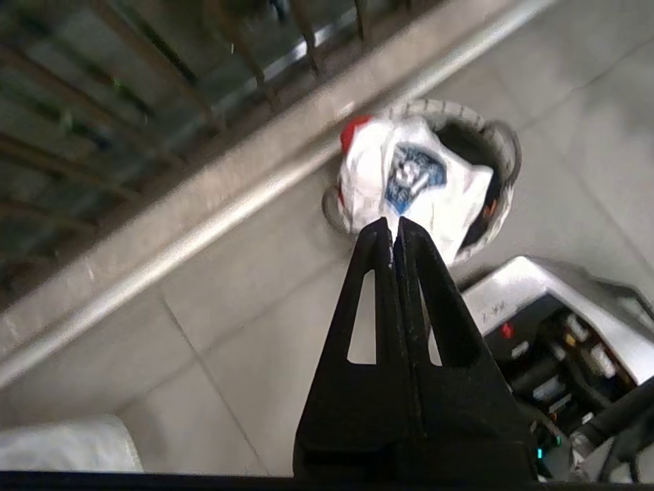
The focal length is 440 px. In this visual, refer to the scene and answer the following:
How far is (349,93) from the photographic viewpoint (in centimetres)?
115.1

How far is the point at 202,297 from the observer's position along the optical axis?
1328 mm

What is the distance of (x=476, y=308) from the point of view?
98.6 cm

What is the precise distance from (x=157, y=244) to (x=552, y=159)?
1.094m

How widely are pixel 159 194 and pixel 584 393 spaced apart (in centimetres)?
113.1

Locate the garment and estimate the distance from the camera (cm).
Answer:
(410,177), 87.3 cm

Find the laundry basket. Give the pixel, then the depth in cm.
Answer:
[505,147], 94.4 cm

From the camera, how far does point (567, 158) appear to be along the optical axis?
120.5 centimetres

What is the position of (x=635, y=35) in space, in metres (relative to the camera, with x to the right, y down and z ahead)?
(0.874, -0.594, 1.198)

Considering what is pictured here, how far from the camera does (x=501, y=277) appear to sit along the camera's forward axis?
0.989 metres

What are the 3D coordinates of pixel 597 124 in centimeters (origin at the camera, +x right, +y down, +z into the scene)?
(76.4, -34.2, 119.9)

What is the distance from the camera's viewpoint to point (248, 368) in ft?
4.252

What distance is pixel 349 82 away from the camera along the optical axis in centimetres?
115.1

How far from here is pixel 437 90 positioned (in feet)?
4.146

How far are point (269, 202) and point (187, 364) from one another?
1.747 feet

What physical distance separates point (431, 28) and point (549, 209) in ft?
1.909
